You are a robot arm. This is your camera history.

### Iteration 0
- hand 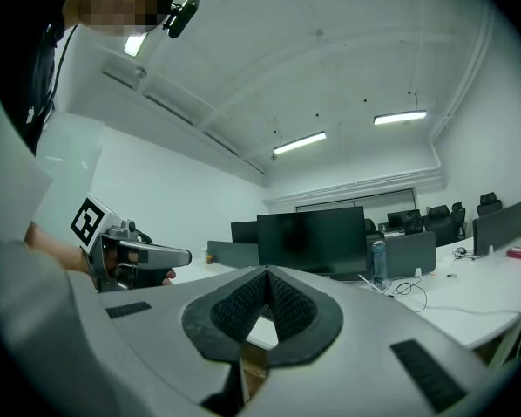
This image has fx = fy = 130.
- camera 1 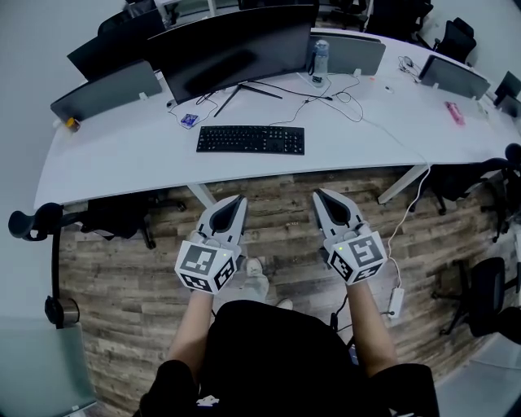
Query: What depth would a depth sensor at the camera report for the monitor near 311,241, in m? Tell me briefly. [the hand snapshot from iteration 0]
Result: Approximately 0.68 metres.

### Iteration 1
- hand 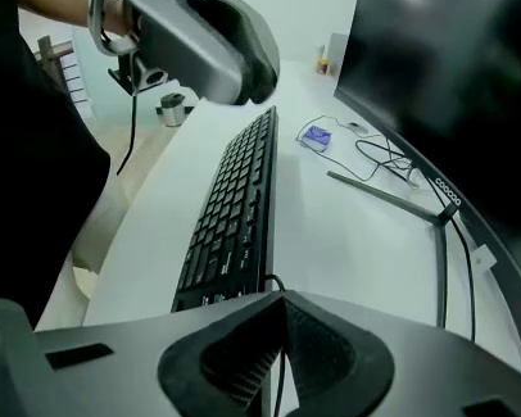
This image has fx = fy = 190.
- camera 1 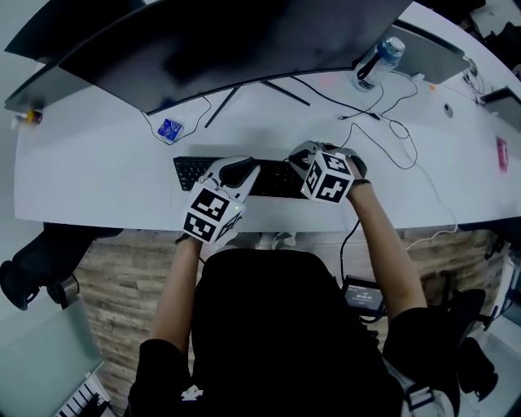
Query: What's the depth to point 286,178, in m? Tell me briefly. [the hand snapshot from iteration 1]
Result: Maybe 0.33 metres.
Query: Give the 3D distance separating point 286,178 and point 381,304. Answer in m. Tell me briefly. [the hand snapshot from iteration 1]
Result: Estimated: 0.24 metres.
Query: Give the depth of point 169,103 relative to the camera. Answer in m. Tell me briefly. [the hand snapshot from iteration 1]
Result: Its depth is about 1.77 metres.
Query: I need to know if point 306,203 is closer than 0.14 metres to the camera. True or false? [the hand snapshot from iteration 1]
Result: False.
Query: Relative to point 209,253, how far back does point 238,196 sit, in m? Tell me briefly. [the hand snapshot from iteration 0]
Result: Point 238,196 is farther by 2.01 metres.
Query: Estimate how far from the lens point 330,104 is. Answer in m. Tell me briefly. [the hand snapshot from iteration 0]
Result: Approximately 2.10 metres.
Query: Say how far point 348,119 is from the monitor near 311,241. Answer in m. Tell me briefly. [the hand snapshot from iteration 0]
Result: Roughly 3.35 metres in a straight line.
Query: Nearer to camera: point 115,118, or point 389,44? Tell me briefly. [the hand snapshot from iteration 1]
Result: It looks like point 389,44 is nearer.
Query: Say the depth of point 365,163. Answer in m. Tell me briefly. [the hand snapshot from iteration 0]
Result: Point 365,163 sits about 2.83 metres away.
